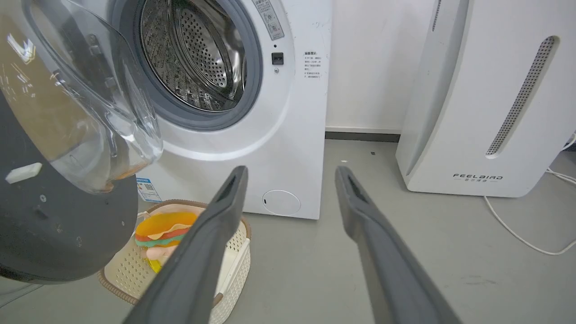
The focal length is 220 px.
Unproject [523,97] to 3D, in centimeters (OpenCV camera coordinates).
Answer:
(57.1, -14.8, 50.4)

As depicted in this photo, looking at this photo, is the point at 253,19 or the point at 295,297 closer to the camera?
the point at 253,19

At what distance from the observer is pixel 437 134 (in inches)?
24.10

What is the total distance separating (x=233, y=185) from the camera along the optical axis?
96mm

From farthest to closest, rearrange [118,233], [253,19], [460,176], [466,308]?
[460,176]
[466,308]
[253,19]
[118,233]

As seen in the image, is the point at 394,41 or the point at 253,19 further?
the point at 394,41

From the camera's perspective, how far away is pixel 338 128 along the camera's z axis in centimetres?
103.1

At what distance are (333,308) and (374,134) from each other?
0.76m

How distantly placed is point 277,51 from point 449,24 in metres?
0.42

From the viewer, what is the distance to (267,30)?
40.3cm

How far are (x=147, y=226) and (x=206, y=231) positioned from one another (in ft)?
1.86

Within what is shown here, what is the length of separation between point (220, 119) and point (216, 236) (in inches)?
19.51

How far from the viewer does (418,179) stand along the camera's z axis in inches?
28.87

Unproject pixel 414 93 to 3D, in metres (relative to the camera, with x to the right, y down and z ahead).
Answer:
(0.425, -0.219, 0.726)

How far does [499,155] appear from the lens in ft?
2.01

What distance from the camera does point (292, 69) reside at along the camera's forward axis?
432mm

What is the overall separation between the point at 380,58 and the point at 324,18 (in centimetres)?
57.4

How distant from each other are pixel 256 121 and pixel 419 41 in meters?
0.68

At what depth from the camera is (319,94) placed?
43.6 centimetres

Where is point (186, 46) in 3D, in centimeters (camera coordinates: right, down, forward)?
(-37.0, -41.7, 80.7)

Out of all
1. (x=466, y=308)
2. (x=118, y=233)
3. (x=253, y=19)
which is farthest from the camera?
(x=466, y=308)

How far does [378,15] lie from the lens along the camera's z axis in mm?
750

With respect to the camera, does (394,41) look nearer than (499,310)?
No
